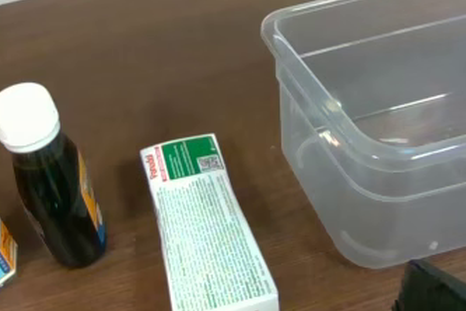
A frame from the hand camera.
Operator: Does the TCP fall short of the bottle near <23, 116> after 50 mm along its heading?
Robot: yep
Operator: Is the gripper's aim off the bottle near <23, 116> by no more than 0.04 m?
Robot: nope
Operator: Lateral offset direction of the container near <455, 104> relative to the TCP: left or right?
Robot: right
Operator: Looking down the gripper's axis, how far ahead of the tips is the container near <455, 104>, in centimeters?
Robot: 23.6 cm
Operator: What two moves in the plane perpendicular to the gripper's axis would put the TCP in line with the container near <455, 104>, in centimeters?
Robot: right: 20.1 cm / down: 5.8 cm
